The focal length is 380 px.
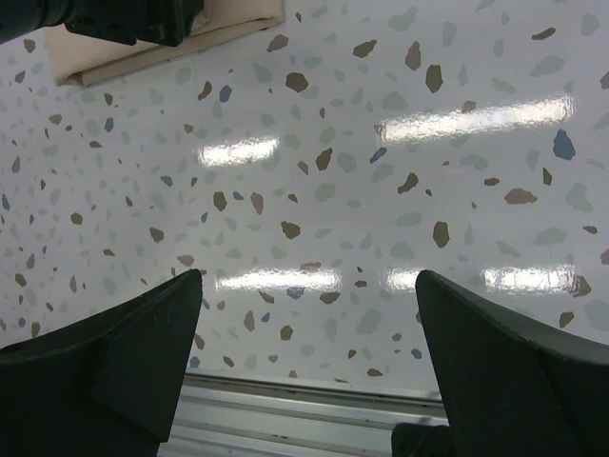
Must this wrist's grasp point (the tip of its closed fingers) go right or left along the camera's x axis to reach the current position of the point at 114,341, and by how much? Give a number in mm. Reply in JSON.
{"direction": "left", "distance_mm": 43}

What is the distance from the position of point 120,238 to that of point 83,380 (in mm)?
374

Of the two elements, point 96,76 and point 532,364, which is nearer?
point 532,364

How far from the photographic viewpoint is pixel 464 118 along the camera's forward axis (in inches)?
10.95

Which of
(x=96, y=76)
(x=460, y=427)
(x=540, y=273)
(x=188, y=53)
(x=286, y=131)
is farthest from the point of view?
(x=96, y=76)

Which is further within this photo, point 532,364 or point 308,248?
point 308,248

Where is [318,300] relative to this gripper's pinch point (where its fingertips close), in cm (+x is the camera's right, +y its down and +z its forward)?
(0.7, 4.1, 18.6)

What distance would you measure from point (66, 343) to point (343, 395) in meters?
0.300

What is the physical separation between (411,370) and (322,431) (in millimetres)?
108

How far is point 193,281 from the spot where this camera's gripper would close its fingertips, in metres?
0.044

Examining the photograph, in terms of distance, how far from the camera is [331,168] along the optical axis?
1.040ft

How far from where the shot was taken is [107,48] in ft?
1.115

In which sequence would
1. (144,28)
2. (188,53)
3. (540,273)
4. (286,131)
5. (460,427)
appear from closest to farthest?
(460,427), (144,28), (540,273), (286,131), (188,53)

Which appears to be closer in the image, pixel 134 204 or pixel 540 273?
pixel 540 273

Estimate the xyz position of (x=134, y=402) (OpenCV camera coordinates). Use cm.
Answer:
(-4.5, 4.2, 9.3)

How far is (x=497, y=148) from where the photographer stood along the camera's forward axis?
0.896 ft

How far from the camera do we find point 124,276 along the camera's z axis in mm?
411

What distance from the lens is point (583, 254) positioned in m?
0.262

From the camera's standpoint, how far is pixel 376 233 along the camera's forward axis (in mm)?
311

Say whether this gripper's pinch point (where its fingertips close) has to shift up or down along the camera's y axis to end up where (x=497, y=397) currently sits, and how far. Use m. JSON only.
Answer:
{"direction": "down", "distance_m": 0.020}

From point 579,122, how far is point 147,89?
374mm

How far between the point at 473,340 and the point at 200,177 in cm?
31.6

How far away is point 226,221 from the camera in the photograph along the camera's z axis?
358 millimetres

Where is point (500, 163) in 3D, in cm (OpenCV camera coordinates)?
(13.8, -5.2, 27.4)

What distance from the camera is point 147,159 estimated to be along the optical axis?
0.382 meters

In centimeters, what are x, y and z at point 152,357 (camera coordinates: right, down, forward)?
(-4.5, 3.4, 10.4)

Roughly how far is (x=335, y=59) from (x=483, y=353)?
0.905ft
